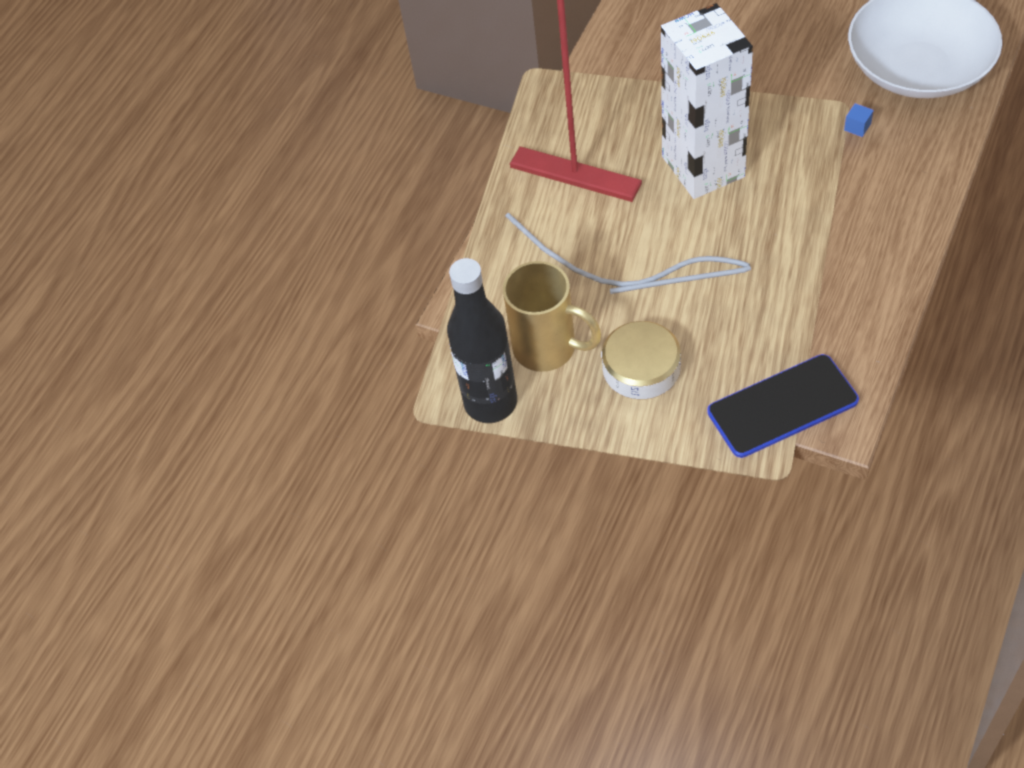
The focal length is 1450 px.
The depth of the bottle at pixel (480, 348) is 1.45m.
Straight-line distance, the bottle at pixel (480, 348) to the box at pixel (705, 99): 0.39m.
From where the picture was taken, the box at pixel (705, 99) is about 1.58m away.
